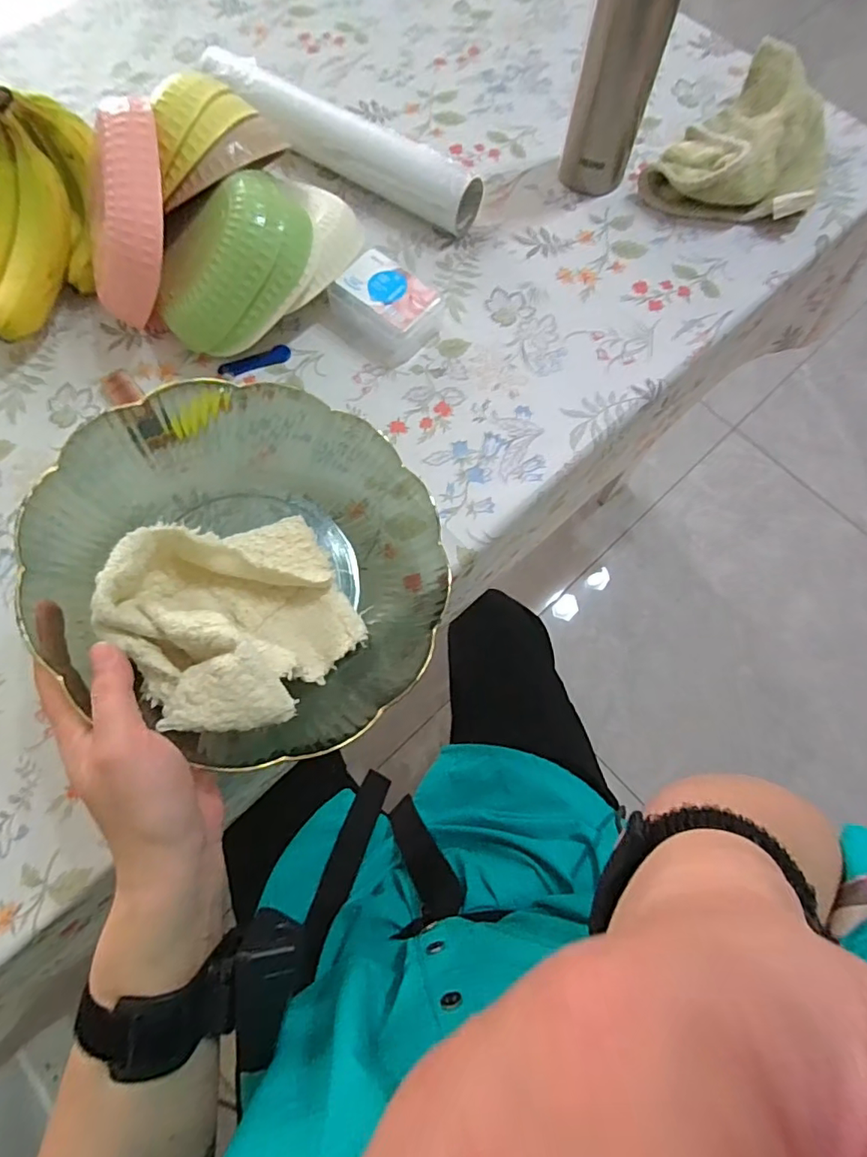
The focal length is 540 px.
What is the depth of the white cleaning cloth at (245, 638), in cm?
33.6
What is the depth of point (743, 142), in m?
0.490
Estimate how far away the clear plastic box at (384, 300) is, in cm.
46.0
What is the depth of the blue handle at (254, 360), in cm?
45.9
